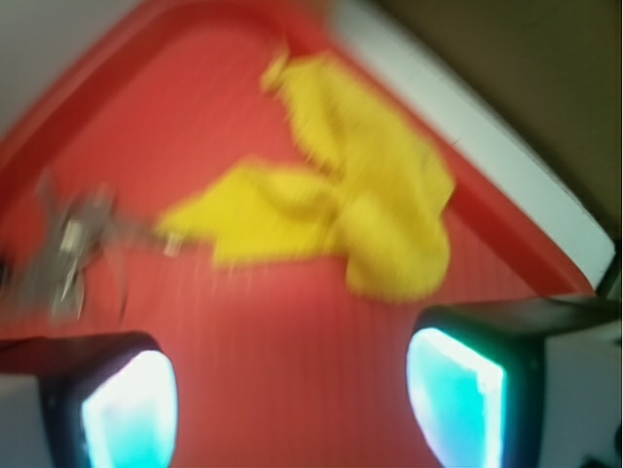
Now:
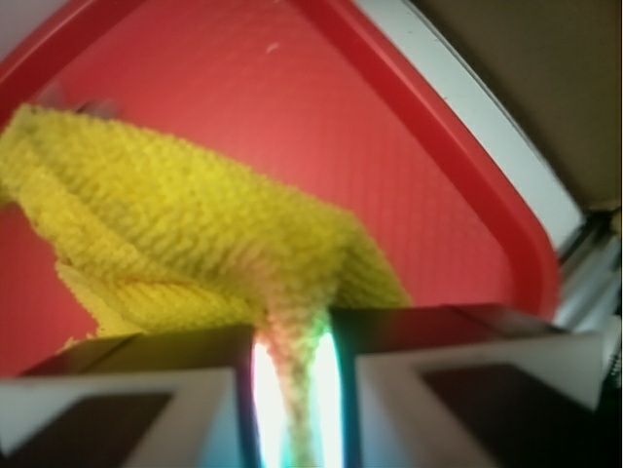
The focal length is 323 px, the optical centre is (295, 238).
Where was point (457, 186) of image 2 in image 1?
[481, 235]
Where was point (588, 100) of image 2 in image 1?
[614, 130]
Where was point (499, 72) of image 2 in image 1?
[514, 105]
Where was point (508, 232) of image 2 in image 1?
[542, 278]
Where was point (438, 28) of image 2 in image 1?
[442, 65]
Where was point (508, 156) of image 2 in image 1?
[532, 193]
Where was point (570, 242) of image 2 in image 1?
[607, 276]
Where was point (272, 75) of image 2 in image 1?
[271, 140]
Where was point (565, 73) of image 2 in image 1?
[587, 103]
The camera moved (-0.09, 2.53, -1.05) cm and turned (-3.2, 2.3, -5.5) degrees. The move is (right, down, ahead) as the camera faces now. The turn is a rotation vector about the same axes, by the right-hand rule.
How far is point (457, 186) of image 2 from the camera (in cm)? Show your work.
Match in image 1: (481, 235)
Lens distortion: small
With the camera's turn undone = (481, 235) rotated by (3.2, -2.3, 5.5) degrees = (465, 234)
Shift in y = 234 − 186 = 48 px
Pixels from centre = 234 − 238 = -4 px
Depth = (focal length × move down − pixels from centre × move ahead) / shift = (323 × 2.53 − (-4) × (-1.05)) / 48 = (817.19 − 4.2) / 48 = 812.99 / 48 = 16.9 cm
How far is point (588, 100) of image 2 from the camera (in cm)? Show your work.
Match in image 1: (614, 130)
Lens distortion: too large to triangulate
Estimated depth ≈ 14.2 cm
